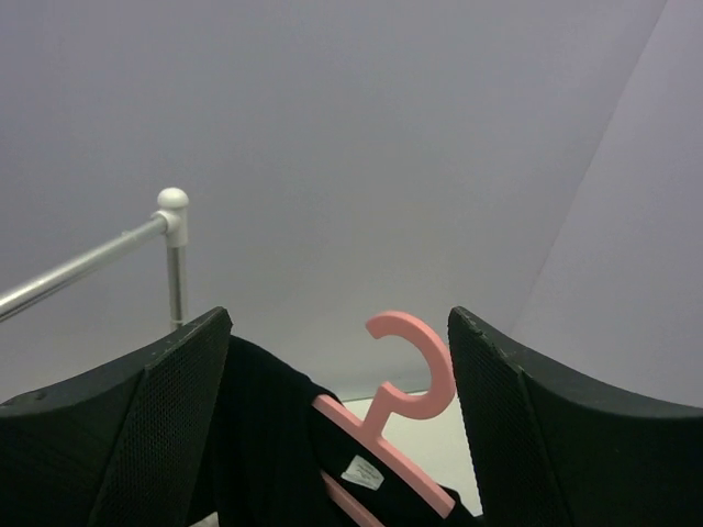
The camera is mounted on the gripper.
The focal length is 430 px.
For my depth test, please say which of the hook @ (442, 376) and the surface at (478, 48) is the farther object. surface at (478, 48)
What depth does the camera see the surface at (328, 350) at, in centimeters? Number only. 84.2
What is the distance between the camera and the surface at (2, 233), in centimeters? Number only. 53.7
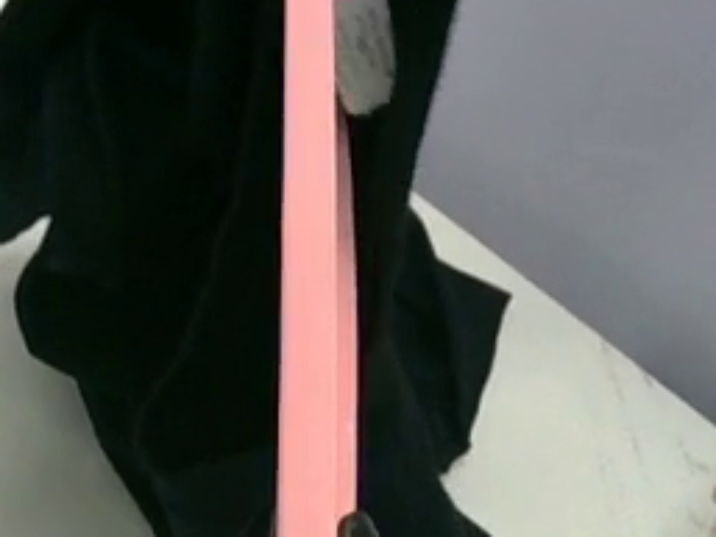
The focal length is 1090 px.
For my depth test, please say which of the surface at (703, 460) and the surface at (302, 201) is the farther object. surface at (703, 460)
What depth does the camera see the surface at (625, 104) at, in centimeters? Number only. 74.1
What is the distance between the camera and the surface at (305, 148), in centimeters? Number only. 15.2
